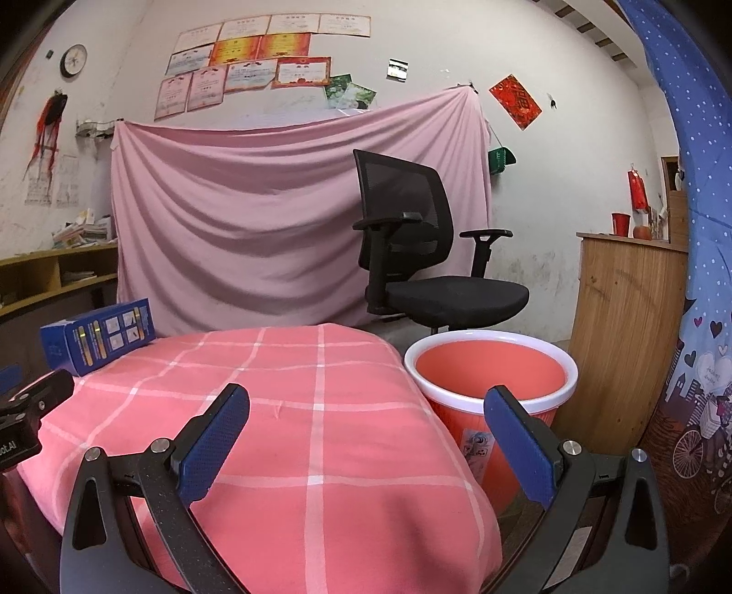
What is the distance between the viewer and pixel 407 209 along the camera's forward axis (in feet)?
3.308

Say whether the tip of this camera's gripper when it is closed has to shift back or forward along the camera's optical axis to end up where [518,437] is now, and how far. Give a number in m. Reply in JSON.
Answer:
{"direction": "back", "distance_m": 0.055}

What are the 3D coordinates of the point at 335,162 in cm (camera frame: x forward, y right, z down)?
(111.6, -12.1, -62.6)

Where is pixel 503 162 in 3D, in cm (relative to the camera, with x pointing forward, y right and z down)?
(113.0, 69.2, -70.4)

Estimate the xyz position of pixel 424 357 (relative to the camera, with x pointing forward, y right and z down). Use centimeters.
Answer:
(46.2, 10.3, 8.7)

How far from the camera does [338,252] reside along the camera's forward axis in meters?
1.196

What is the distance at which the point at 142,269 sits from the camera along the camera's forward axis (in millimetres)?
975

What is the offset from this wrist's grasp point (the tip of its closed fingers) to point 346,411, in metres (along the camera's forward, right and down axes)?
(0.111, -0.017, 0.059)

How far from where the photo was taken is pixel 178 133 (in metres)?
0.910

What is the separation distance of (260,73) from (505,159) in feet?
4.285

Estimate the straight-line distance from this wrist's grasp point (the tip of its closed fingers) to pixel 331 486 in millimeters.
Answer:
75

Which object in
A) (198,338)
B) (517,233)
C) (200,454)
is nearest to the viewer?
(200,454)

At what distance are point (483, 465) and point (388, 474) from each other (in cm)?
24.1

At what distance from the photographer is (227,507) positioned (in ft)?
0.378

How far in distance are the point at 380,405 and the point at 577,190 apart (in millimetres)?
2059

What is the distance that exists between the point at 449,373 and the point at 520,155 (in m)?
1.494

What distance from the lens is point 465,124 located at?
115.6 centimetres

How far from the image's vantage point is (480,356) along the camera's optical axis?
19.87 inches

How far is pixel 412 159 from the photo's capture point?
1165 millimetres

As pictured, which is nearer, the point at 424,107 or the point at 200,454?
the point at 200,454

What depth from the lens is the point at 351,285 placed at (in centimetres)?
122.2

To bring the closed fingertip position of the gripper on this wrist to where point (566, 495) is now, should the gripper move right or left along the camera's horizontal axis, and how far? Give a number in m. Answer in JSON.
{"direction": "right", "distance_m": 0.047}

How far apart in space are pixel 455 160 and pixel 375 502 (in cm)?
141.2

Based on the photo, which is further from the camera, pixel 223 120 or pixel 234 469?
pixel 223 120

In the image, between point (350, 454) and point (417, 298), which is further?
point (417, 298)

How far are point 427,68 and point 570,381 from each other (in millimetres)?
1619

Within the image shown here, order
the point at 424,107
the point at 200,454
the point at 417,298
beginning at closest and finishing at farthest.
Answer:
1. the point at 200,454
2. the point at 417,298
3. the point at 424,107
